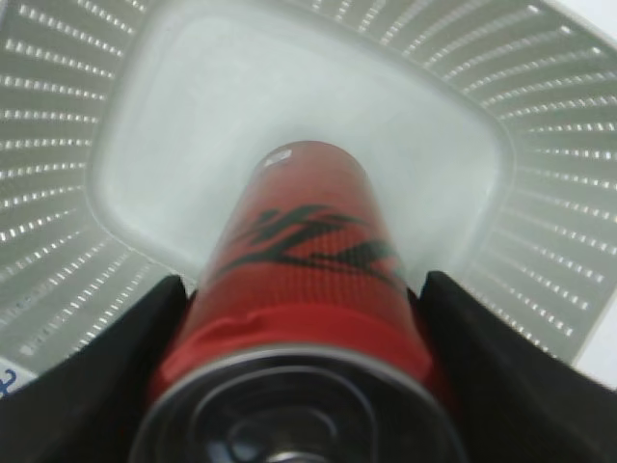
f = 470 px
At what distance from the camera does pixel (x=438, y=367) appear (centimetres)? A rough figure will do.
Somewhere near 8 cm.
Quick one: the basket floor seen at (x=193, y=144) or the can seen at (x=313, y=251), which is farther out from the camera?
Looks like the basket floor.
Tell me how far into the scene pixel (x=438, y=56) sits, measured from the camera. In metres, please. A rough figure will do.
About 0.20 m from the camera.
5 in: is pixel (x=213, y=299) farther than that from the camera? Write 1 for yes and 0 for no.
0
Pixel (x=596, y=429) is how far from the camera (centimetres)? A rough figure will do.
Close to 6 cm.
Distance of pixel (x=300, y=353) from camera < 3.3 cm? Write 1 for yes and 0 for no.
0
